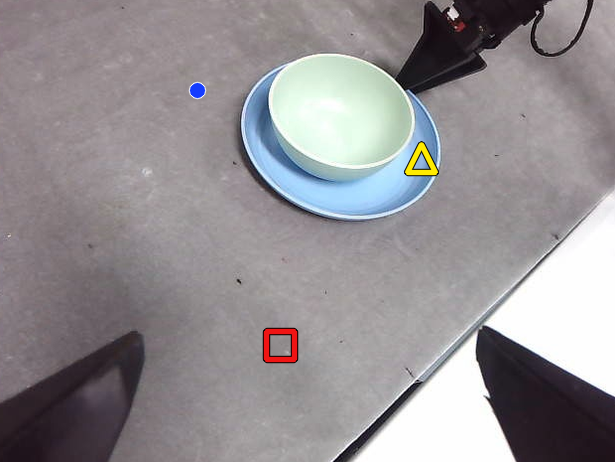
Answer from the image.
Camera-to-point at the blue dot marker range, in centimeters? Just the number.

46.9

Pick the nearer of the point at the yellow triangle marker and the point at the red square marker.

point at the red square marker

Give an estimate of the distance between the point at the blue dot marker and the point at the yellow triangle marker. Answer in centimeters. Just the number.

24.0

